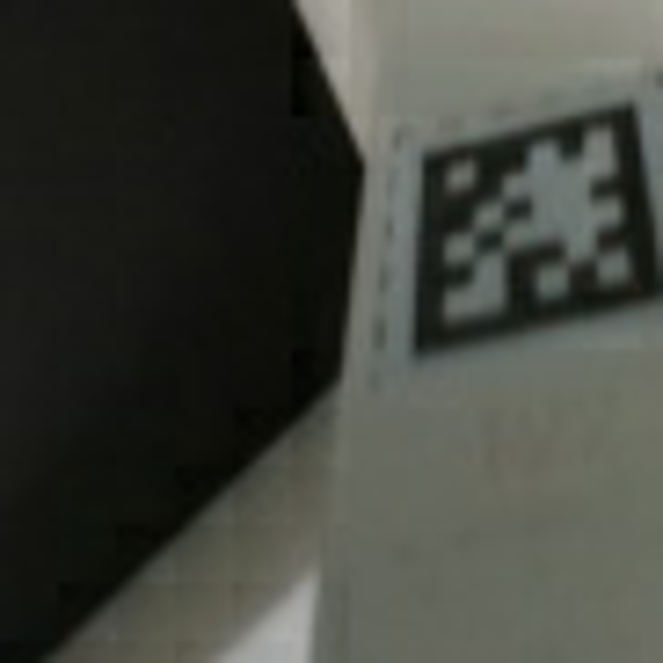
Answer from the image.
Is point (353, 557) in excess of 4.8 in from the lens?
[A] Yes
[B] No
B

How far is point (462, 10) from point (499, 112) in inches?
0.6 in

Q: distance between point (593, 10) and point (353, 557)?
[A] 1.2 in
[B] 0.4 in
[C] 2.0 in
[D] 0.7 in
C

